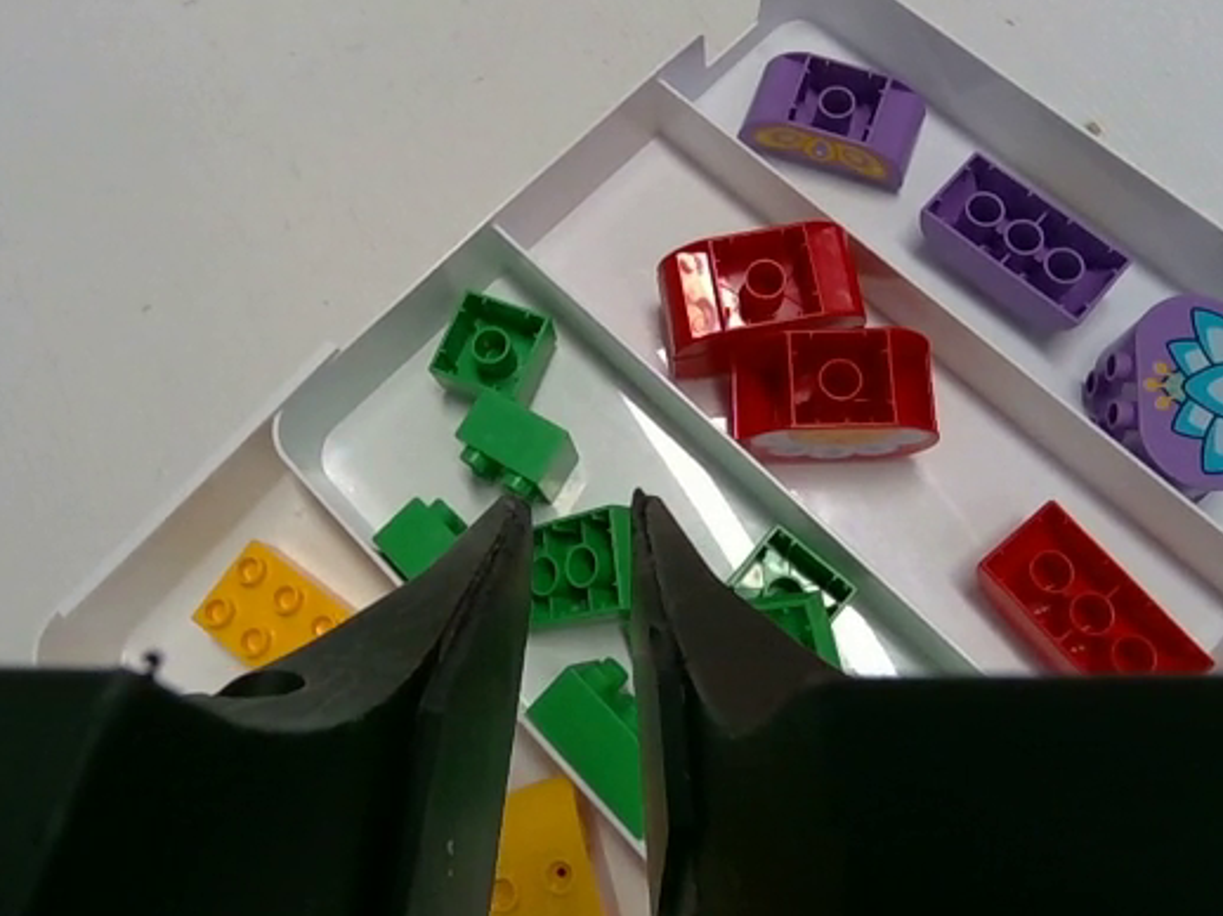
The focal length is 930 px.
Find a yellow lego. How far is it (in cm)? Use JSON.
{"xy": [265, 607], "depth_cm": 29.7}
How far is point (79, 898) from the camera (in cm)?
3.6
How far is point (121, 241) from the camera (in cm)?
36.6
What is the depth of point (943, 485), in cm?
30.8
